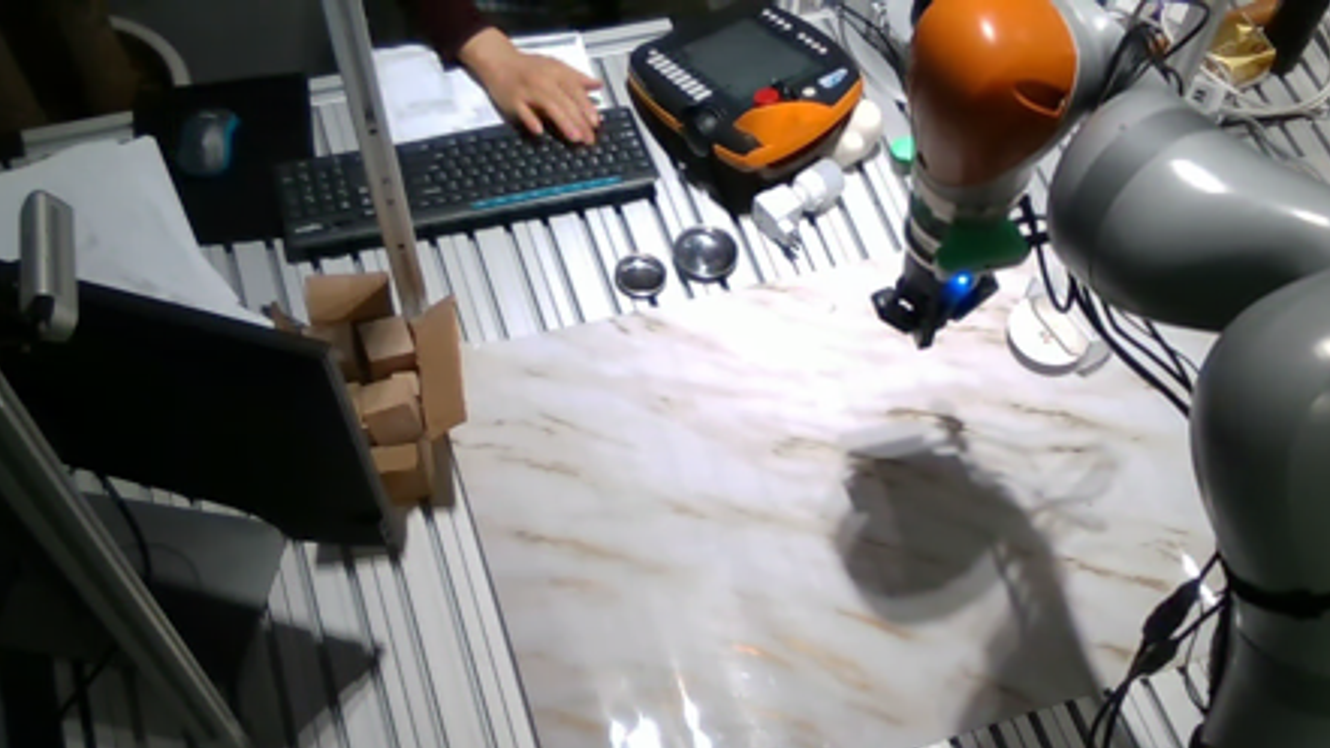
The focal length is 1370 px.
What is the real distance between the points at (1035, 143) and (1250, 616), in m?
0.400
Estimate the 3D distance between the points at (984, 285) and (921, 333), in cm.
8.0
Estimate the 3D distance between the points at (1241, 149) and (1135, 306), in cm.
11.8
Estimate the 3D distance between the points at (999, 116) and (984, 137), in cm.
2.3
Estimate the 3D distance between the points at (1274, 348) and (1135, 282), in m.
0.150
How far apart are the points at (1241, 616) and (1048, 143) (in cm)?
39.8
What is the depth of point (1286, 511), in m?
0.784
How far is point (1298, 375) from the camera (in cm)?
75.5
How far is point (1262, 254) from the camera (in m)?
0.864
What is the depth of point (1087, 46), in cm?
103.3
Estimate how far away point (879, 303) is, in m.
1.298
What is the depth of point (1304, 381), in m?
0.753
